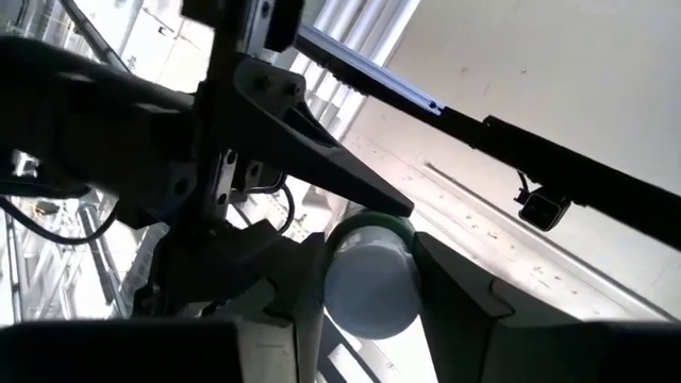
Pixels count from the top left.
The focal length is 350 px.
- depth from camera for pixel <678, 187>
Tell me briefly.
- Depth: 1.58 metres.
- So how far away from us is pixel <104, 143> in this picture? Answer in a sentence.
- I'd say 0.12 metres.
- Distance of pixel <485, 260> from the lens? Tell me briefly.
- 2.00 metres from the camera.
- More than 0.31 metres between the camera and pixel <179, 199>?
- no
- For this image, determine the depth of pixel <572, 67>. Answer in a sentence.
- I'd estimate 1.86 metres.
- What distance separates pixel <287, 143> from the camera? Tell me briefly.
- 0.11 metres from the camera.
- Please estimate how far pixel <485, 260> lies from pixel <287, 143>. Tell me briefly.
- About 2.12 metres apart.
